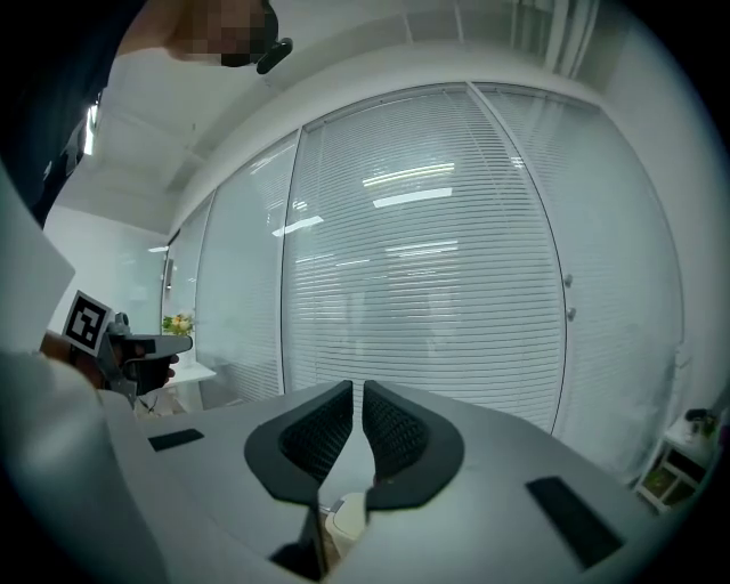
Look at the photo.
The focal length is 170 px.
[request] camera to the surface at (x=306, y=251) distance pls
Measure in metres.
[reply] Around 0.648 m
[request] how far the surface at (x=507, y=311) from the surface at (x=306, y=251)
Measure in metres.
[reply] Around 0.708 m
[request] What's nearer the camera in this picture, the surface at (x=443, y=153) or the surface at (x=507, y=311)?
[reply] The surface at (x=507, y=311)
